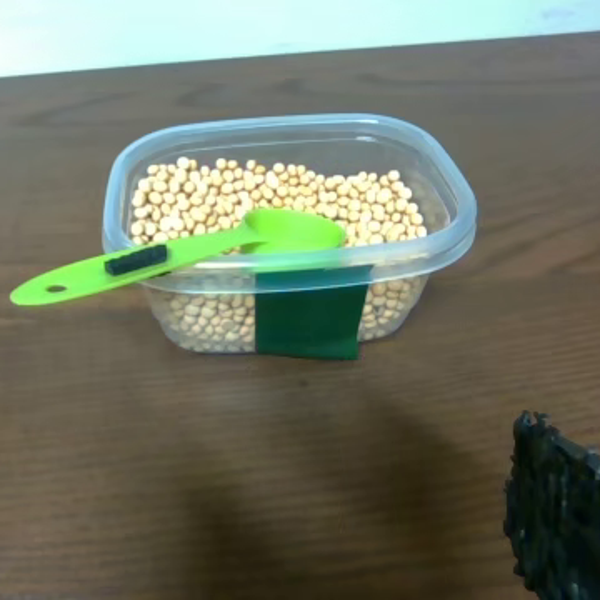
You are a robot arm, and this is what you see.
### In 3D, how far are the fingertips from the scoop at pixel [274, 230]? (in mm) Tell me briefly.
The separation between the fingertips and the scoop at pixel [274, 230] measures 156 millimetres.

